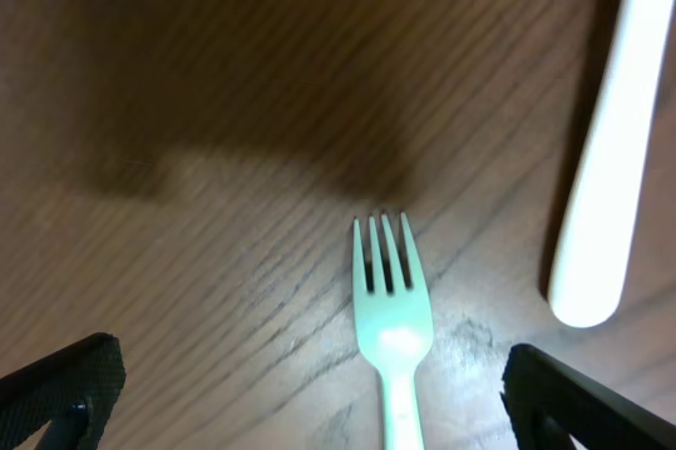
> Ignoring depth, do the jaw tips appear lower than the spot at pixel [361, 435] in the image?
No.
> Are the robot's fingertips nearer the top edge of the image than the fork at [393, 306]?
No.
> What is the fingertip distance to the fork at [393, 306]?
About 4.7cm from the fork at [393, 306].
